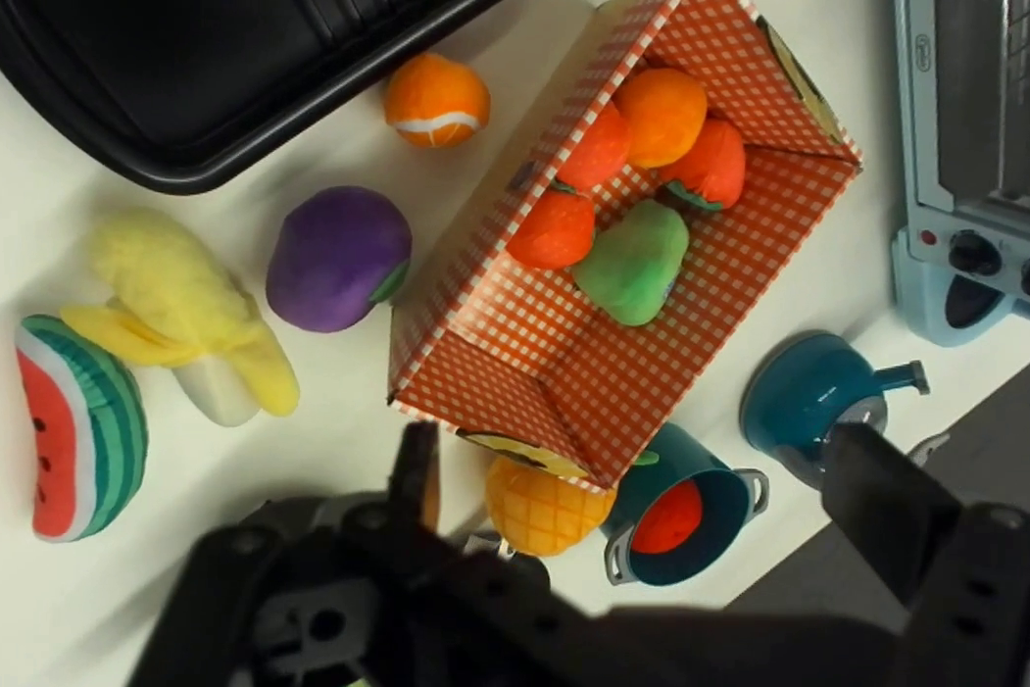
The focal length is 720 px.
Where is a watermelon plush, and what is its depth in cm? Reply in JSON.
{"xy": [81, 432], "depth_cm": 36.7}
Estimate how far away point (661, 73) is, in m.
0.421
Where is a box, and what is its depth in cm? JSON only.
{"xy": [728, 265], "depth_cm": 46.6}
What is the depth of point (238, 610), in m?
0.094
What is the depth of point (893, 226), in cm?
62.6
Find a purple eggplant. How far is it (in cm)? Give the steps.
Location: (340, 257)
Edge pixels: (315, 332), (365, 188)
Apparent size = √((365 − 315)² + (332 − 188)²) = 152 px
Real size ≈ 8.1 cm
Depth = focal length × real size ÷ apparent size = 720 × 8.1 ÷ 152 = 38.4 cm
